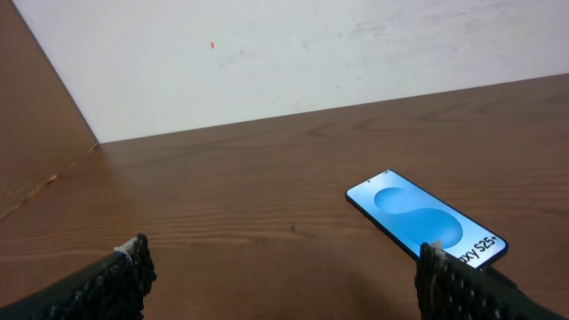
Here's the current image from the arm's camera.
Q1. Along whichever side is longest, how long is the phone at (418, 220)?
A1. 154 millimeters

